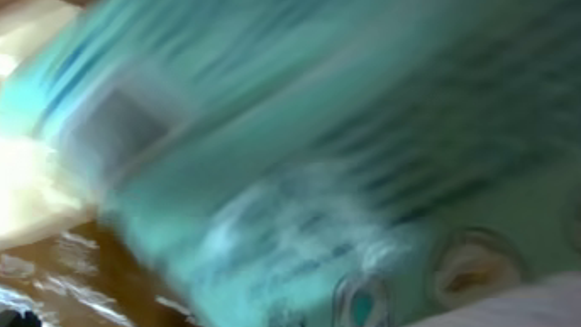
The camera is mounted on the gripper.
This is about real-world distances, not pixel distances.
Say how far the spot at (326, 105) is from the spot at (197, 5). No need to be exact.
3 cm
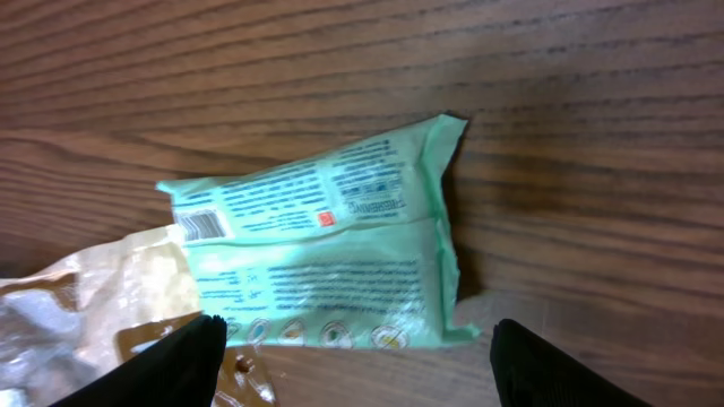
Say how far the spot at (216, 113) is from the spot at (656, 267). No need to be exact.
17 cm
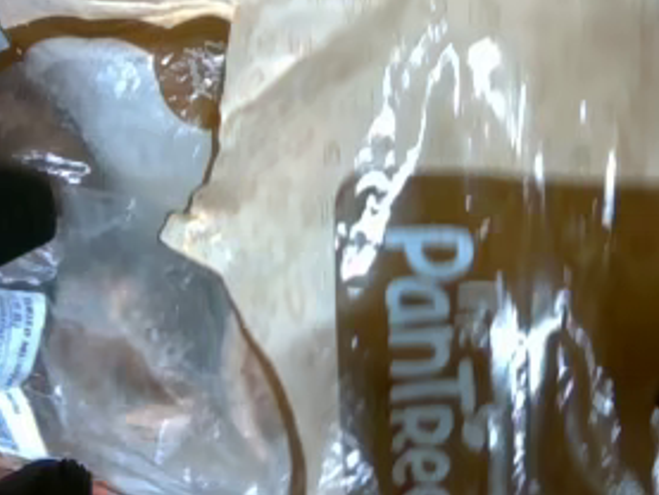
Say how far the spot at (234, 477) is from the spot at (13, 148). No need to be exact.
9 cm
